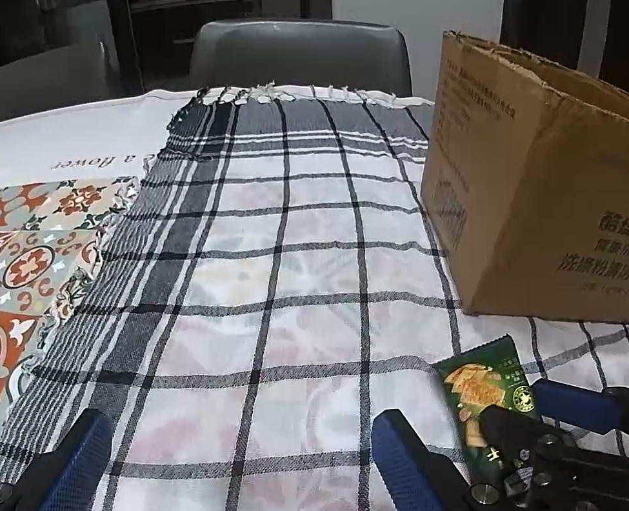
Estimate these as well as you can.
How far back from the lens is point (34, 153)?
Roughly 17 inches.
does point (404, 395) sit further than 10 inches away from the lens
No.
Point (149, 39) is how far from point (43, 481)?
I'd say 141 inches.
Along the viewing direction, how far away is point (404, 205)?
It's 13 inches away.
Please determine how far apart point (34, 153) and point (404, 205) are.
That's roughly 19 inches.
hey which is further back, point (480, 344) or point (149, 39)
It would be point (149, 39).
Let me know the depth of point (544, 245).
About 8 inches.
